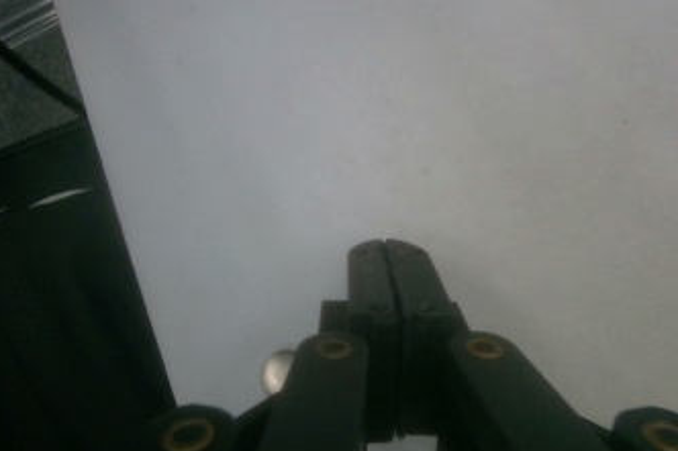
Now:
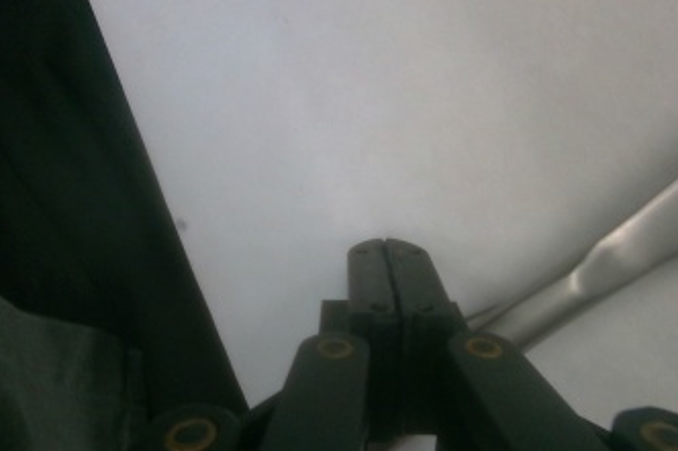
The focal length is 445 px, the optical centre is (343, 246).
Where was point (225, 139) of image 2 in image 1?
hidden
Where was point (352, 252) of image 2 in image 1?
moved
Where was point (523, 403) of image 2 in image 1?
on the gripper
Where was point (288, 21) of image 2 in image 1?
hidden
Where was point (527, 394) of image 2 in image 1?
on the gripper
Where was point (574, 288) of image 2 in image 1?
moved
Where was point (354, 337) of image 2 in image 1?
on the gripper
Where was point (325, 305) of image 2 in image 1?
on the gripper
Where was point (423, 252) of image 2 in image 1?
moved
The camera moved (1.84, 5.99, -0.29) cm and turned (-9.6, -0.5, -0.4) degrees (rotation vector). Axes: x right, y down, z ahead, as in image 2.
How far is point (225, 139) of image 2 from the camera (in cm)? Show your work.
Same point in image 1: hidden, so can't triangulate
Depth: about 12.1 cm
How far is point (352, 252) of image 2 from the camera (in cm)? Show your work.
Same point in image 1: it moved, so can't triangulate
Depth: about 11.1 cm
